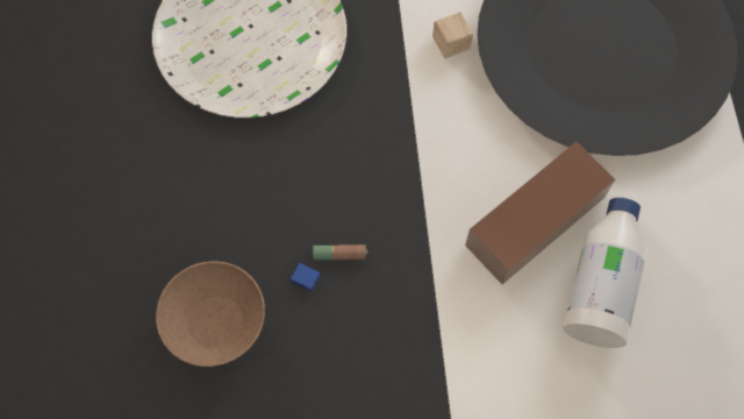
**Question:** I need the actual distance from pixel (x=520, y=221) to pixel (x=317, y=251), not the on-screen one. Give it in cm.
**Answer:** 19.2 centimetres.

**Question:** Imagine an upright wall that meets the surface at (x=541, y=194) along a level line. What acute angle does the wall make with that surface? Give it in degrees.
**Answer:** 90°.

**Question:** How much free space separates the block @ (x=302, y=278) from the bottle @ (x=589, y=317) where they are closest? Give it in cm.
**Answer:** 23.0 centimetres.

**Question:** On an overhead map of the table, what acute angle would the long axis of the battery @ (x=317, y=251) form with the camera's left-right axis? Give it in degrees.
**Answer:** 1°.

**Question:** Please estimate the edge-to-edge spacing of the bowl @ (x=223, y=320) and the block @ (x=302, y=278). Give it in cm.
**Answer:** 3.8 centimetres.

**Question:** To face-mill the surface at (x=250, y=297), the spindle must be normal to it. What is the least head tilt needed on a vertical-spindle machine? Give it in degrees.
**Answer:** 54°.

